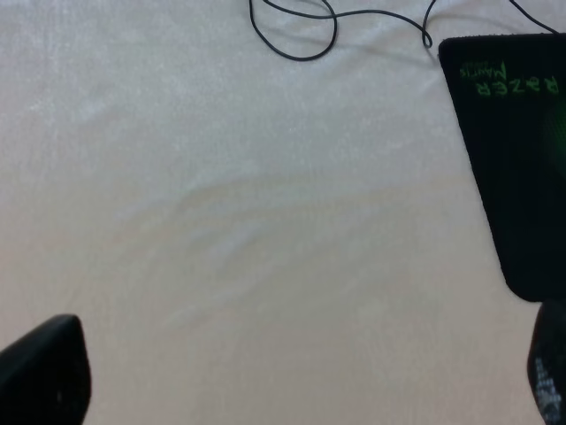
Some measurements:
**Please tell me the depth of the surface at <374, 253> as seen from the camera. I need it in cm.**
37 cm

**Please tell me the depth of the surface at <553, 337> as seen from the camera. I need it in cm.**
12 cm

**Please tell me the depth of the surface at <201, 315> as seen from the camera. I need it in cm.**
35 cm

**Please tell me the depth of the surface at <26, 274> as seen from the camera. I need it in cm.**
36 cm

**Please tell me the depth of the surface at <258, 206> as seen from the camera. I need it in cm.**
39 cm

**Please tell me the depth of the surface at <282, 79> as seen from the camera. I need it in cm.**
45 cm

